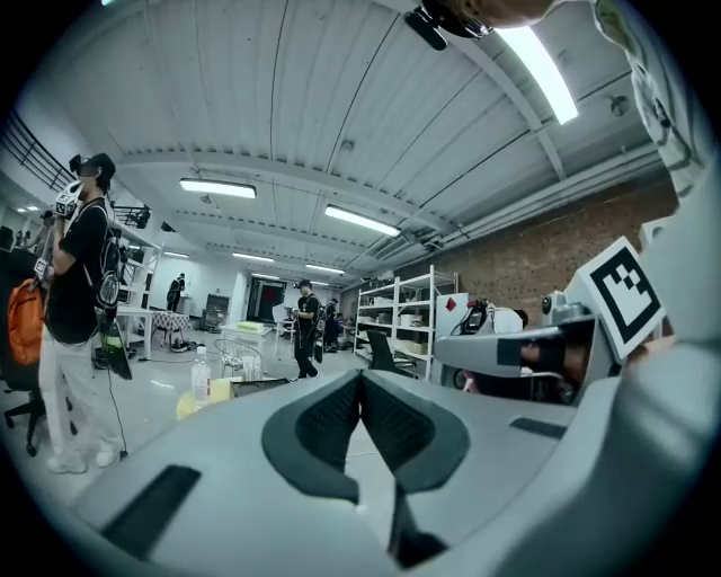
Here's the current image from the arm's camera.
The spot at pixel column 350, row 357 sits 4540 millimetres from the camera.
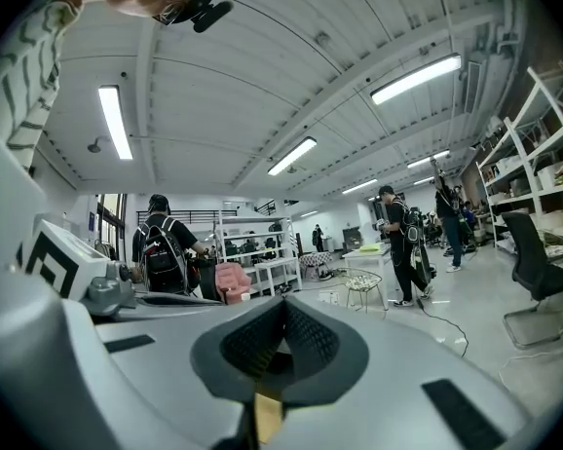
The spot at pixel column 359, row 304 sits 1842 millimetres from the camera.
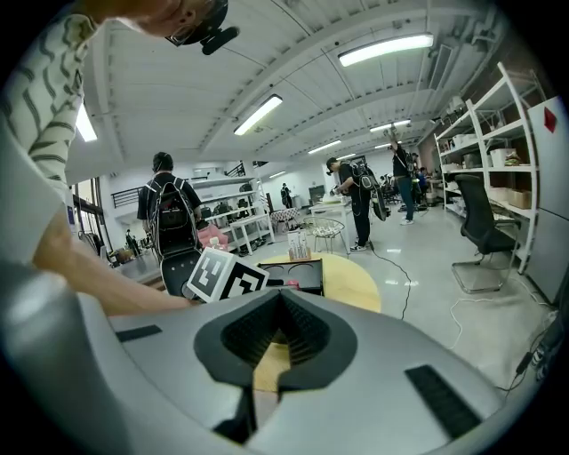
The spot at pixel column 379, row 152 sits 4163 millimetres from the camera.
